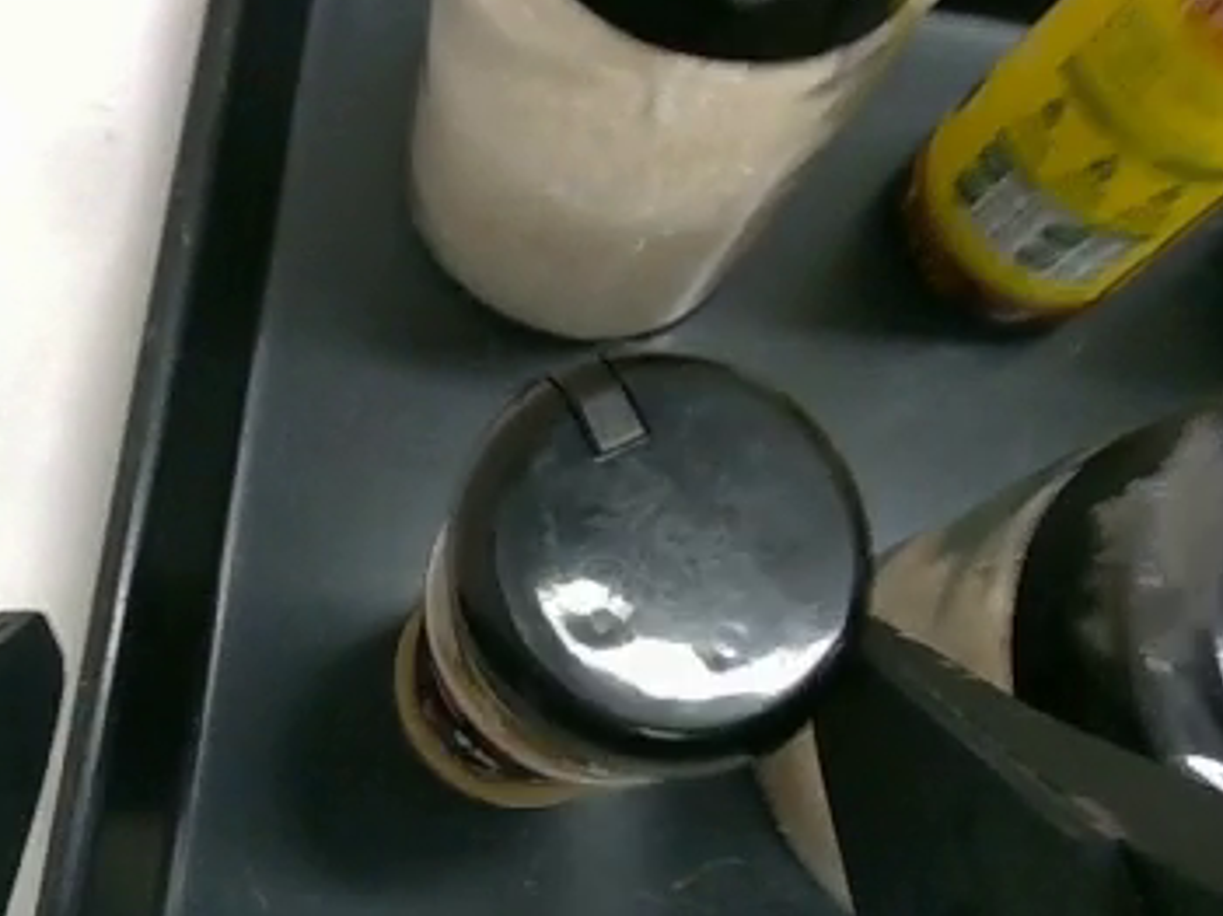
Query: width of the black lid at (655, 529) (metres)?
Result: roughly 0.038 meters
